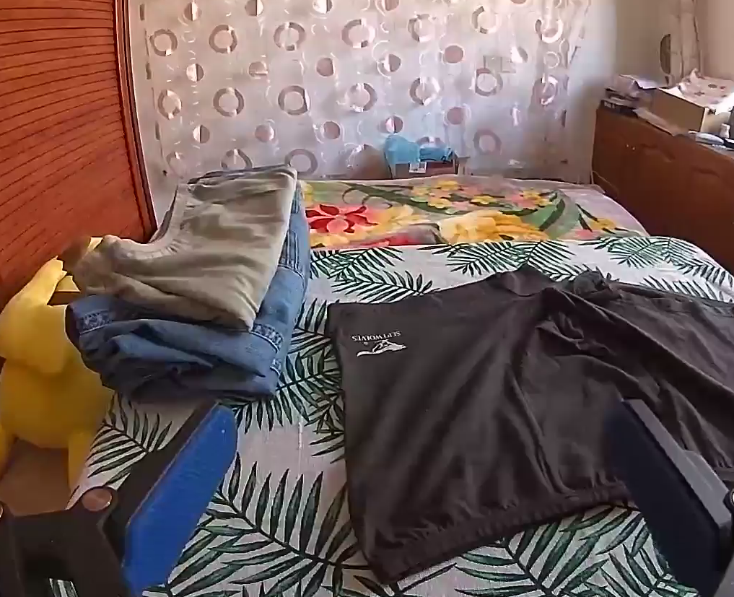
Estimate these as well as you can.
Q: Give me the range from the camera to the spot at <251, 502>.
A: roughly 9.8 inches
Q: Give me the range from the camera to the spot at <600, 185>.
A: roughly 79.9 inches
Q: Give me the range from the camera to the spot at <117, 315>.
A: roughly 11.1 inches
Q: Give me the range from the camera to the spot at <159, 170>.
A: roughly 81.7 inches
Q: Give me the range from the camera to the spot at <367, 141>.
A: roughly 80.4 inches
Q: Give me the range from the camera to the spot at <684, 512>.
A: roughly 2.3 inches
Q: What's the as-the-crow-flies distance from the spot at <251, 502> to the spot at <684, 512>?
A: roughly 9.6 inches
